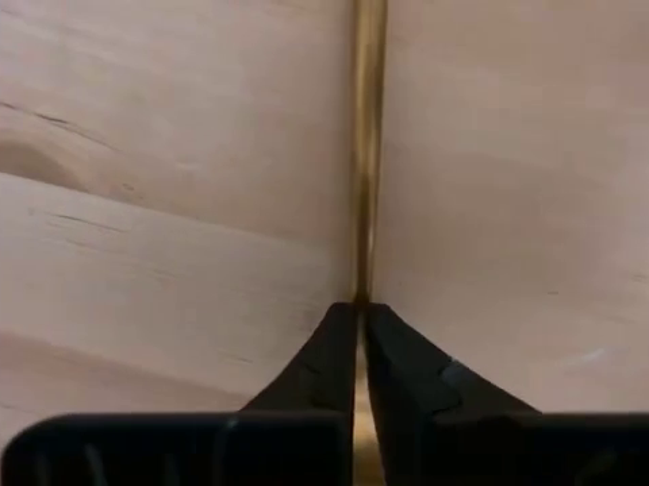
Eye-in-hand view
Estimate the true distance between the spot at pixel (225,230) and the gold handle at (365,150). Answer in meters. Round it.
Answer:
0.03 metres.
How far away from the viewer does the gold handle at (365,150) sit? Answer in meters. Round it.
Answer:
0.09 metres.
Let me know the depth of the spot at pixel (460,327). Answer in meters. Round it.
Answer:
0.10 metres.
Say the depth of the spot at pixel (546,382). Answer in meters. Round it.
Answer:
0.11 metres.
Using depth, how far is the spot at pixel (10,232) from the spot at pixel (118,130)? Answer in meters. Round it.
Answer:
0.03 metres.
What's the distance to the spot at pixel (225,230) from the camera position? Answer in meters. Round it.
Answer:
0.09 metres.
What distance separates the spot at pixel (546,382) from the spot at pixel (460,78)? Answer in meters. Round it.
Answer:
0.08 metres.
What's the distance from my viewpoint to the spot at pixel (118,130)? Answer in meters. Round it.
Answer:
0.09 metres.
